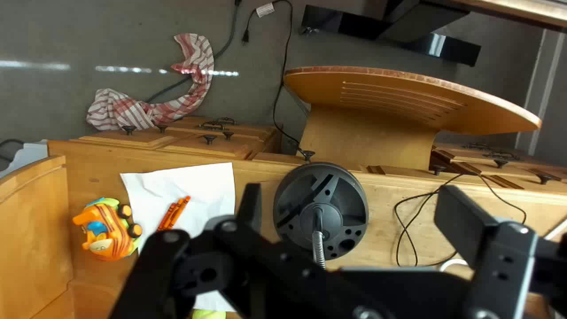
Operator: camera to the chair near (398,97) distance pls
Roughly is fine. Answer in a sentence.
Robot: Its depth is about 24 in.
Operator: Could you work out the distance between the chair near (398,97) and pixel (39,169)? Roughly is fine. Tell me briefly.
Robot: approx 26 in
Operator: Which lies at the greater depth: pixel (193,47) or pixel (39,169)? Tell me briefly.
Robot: Looks like pixel (193,47).
